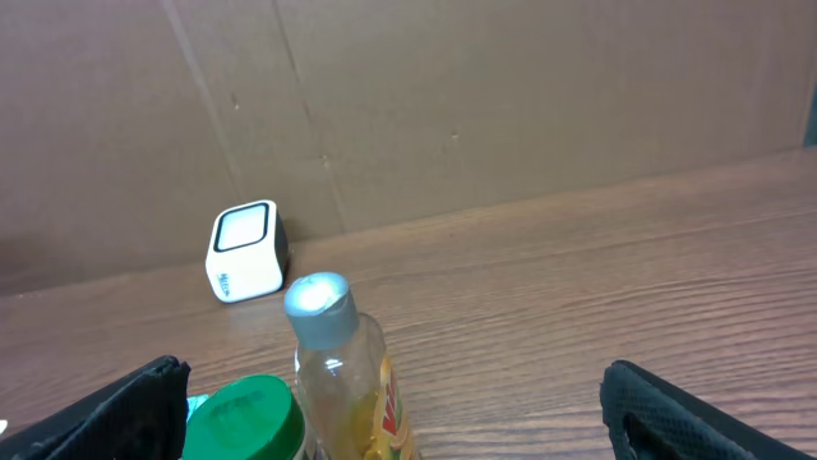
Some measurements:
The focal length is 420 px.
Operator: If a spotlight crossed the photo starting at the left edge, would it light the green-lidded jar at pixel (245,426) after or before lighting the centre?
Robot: Before
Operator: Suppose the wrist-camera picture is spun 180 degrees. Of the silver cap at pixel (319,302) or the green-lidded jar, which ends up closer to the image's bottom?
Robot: The silver cap
